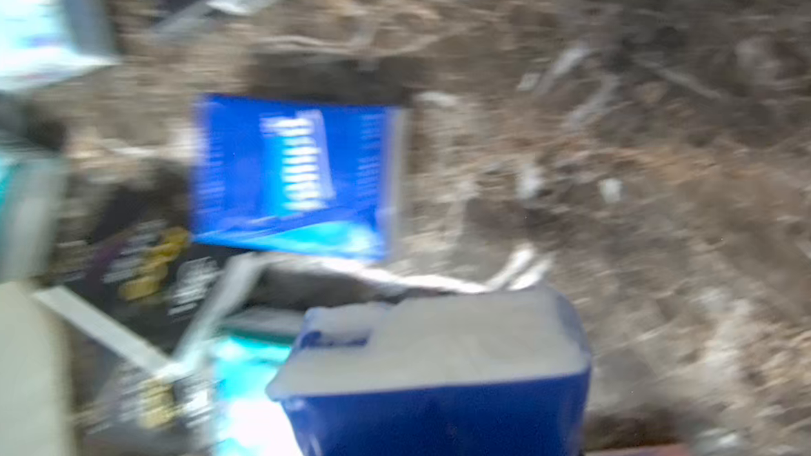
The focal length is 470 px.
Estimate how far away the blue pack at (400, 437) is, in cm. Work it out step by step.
Actual span ≈ 3.9 cm
Edges: (295, 437), (581, 437)
Span in the image = 581 - 295 = 286 px
Distance = focal length · actual span / span in the image = 470 · 3.9 / 286 = 6.4 cm
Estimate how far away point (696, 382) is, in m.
0.182
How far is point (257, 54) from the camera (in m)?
0.194
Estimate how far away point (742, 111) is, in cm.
16.9
